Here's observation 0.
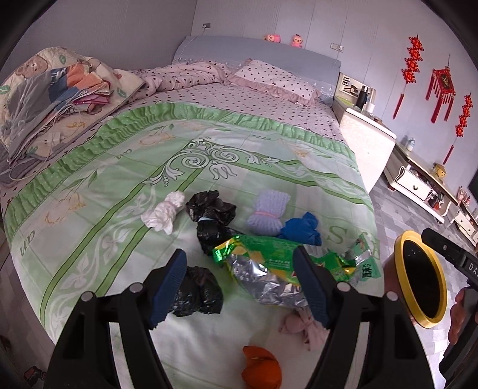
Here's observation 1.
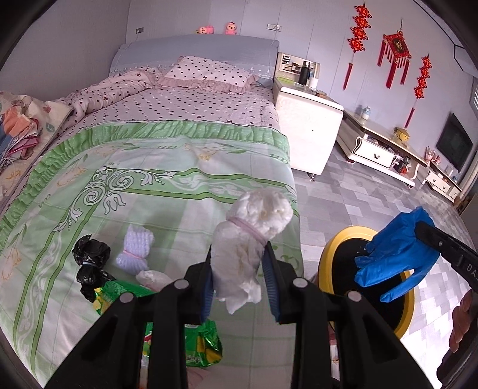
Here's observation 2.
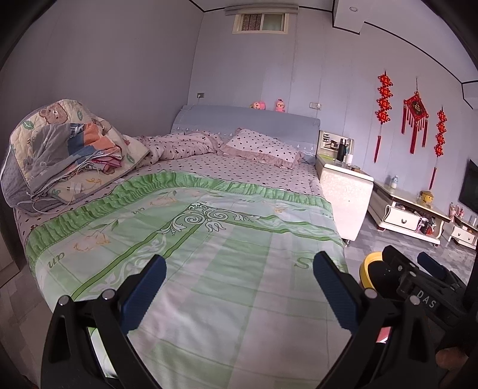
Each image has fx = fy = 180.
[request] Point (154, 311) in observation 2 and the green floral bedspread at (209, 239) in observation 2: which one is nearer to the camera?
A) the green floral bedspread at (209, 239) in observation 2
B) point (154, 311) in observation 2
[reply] B)
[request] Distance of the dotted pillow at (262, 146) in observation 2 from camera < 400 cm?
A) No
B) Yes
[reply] B)
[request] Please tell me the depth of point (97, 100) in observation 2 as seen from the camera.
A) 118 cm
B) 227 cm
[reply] A)
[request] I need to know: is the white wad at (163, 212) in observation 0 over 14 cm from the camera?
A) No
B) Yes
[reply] B)
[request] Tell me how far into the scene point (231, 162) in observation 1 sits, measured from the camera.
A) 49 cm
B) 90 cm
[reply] A)
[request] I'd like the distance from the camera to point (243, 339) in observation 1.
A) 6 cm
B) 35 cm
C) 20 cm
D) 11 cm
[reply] C)
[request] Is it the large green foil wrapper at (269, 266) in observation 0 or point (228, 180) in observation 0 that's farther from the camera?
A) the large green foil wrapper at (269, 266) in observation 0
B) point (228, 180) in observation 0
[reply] B)
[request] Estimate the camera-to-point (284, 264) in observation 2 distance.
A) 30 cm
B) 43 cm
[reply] B)
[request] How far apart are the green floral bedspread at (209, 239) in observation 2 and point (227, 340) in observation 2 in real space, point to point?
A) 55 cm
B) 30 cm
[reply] B)
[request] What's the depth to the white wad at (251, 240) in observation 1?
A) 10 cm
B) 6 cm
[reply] A)
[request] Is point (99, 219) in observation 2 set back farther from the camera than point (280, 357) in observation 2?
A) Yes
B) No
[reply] A)
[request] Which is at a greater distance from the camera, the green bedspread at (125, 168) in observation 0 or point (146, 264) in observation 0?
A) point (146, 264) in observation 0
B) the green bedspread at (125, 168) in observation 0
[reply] B)
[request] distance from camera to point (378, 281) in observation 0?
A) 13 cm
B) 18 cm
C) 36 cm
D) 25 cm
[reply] D)
